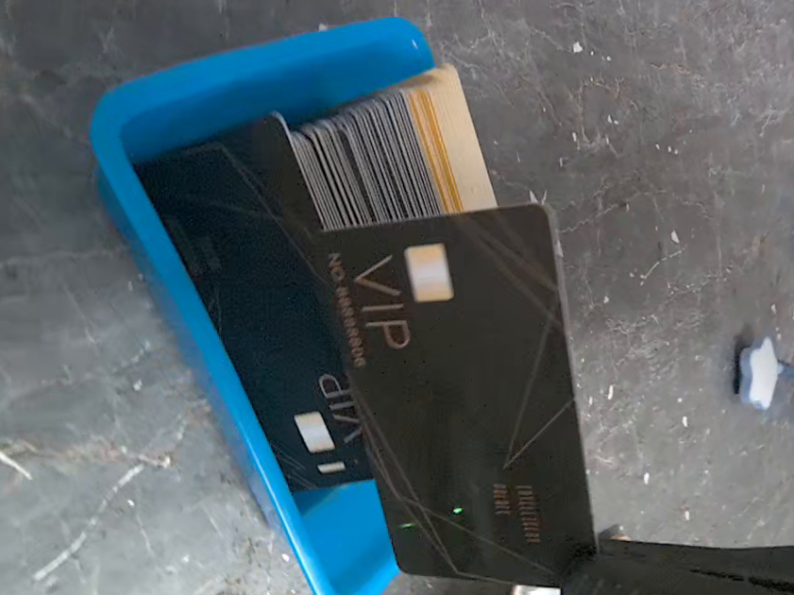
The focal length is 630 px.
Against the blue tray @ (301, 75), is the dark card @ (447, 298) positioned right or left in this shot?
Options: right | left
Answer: right
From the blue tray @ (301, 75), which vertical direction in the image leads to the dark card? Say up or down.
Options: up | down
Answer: down
